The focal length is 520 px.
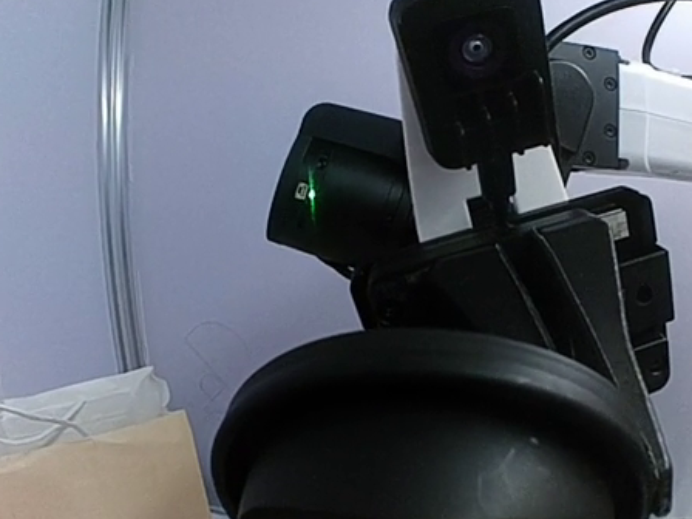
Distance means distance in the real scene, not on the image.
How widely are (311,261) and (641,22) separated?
1.568ft

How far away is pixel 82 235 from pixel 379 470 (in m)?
0.714

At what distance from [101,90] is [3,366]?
0.405 metres

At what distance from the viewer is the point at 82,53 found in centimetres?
65.1

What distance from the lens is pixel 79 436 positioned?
0.288m

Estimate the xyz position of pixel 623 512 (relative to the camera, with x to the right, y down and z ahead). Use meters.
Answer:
(0.047, 0.044, 0.074)

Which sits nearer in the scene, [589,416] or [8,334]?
[589,416]

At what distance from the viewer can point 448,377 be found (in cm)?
6.9

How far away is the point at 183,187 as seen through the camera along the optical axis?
27.04 inches

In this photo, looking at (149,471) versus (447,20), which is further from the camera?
(149,471)

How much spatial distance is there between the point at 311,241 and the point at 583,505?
0.567 feet

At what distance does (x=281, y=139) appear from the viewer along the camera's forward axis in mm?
626

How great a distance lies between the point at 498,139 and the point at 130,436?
0.286 meters

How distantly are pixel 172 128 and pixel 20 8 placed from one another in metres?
0.275

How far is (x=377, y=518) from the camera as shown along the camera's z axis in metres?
0.064

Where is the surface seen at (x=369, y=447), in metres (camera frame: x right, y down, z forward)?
(0.003, 0.026, 0.070)

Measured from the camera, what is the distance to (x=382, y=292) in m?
0.148

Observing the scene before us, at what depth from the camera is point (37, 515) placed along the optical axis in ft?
0.874

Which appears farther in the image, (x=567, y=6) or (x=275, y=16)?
(x=275, y=16)

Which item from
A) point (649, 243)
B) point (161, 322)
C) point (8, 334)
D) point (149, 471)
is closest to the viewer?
point (649, 243)

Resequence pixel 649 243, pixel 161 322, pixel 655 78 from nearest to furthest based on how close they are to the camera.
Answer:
pixel 649 243 < pixel 655 78 < pixel 161 322

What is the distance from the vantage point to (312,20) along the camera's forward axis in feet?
1.950

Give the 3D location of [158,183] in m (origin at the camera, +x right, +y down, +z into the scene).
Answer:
(-0.265, -0.108, 0.701)
